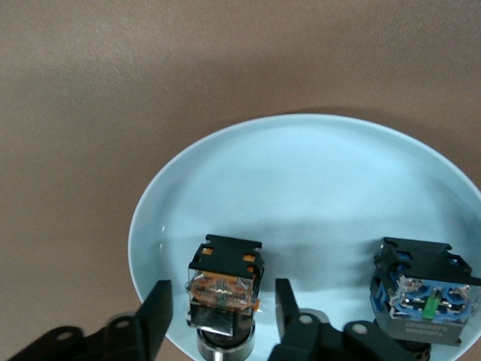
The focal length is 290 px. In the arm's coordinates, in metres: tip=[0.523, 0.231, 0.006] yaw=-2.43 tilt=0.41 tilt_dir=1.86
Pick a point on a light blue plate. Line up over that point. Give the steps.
Light blue plate: at (316, 181)
Spot straight below the gripper: (224, 293)
Error right in the image ~ 0.045 m
Error up in the image ~ 0.067 m
Image right, in the arm's axes = (cos(yaw), sin(yaw)) = (cos(-2.43), sin(-2.43)) = (-0.757, -0.653)
Image up, in the arm's axes = (-sin(yaw), cos(yaw)) = (0.653, -0.757)
Move = error right * image right + error up * image up = 0.045 * (-0.757, -0.653) + 0.067 * (0.653, -0.757) = (0.010, -0.080) m
New position = tip + move = (0.523, 0.231) + (0.010, -0.080) = (0.533, 0.151) m
Distance to move = sqrt(0.010**2 + (-0.080)**2) = 0.081 m
Lined up already (within 0.02 m)? 0.081 >= 0.02, so no
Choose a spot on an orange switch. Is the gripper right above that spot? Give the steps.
Orange switch: at (224, 287)
Spot straight below the gripper: (224, 293)
Error right in the image ~ 0.004 m
Error up in the image ~ 0.020 m
Image right, in the arm's axes = (cos(yaw), sin(yaw)) = (cos(-2.43), sin(-2.43)) = (-0.757, -0.653)
Image up, in the arm's axes = (-sin(yaw), cos(yaw)) = (0.653, -0.757)
Move = error right * image right + error up * image up = 0.004 * (-0.757, -0.653) + 0.020 * (0.653, -0.757) = (0.010, -0.018) m
New position = tip + move = (0.523, 0.231) + (0.010, -0.018) = (0.533, 0.213) m
Distance to move = sqrt(0.010**2 + (-0.018)**2) = 0.021 m
Lined up (within 0.02 m)? 0.021 >= 0.02, so no
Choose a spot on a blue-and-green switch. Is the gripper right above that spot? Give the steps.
Blue-and-green switch: at (425, 301)
Spot straight below the gripper: (224, 293)
Error right in the image ~ 0.095 m
Error up in the image ~ 0.023 m, after correcting for the viewing angle (in raw pixels, the point is below the landing spot)
Image right, in the arm's axes = (cos(yaw), sin(yaw)) = (cos(-2.43), sin(-2.43)) = (-0.757, -0.653)
Image up, in the arm's axes = (-sin(yaw), cos(yaw)) = (0.653, -0.757)
Move = error right * image right + error up * image up = 0.095 * (-0.757, -0.653) + 0.023 * (0.653, -0.757) = (-0.057, -0.079) m
New position = tip + move = (0.523, 0.231) + (-0.057, -0.079) = (0.466, 0.152) m
Distance to move = sqrt((-0.057)**2 + (-0.079)**2) = 0.097 m
Lined up (within 0.02 m)? 0.097 >= 0.02, so no
